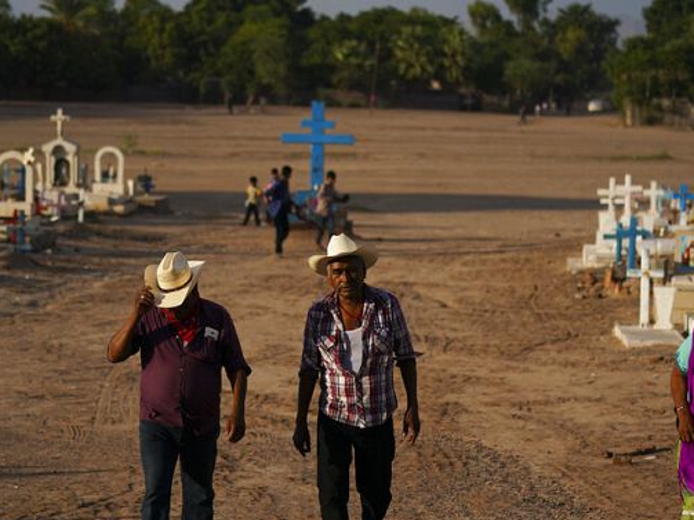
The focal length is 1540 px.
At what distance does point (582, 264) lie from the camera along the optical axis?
22236 mm

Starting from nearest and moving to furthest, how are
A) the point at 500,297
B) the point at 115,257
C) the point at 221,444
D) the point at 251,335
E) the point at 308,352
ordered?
the point at 308,352 → the point at 221,444 → the point at 251,335 → the point at 500,297 → the point at 115,257

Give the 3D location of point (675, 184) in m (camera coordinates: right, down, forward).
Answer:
(9.60, -2.22, 45.19)

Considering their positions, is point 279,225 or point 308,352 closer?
point 308,352

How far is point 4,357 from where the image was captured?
14.7 meters

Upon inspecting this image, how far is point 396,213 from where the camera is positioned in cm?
3487

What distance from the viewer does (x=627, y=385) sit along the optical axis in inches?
530

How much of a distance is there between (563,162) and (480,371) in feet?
136

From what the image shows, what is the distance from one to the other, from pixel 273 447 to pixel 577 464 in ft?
6.96

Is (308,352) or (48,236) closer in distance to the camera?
(308,352)

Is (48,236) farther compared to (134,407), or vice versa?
(48,236)

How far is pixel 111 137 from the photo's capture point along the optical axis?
61.4 m

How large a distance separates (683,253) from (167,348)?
495 inches

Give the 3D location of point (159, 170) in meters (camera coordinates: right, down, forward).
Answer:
(-5.64, -2.70, 46.27)

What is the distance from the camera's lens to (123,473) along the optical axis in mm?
9850

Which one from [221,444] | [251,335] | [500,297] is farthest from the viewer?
[500,297]

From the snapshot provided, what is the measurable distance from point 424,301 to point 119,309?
13.0 ft

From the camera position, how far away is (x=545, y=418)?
39.9ft

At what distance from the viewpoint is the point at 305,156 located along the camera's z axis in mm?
54439

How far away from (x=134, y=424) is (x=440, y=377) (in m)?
3.53

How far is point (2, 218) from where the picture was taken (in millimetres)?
25957

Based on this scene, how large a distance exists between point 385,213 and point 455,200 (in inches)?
152

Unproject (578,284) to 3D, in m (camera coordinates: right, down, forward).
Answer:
(3.10, 0.33, 20.65)
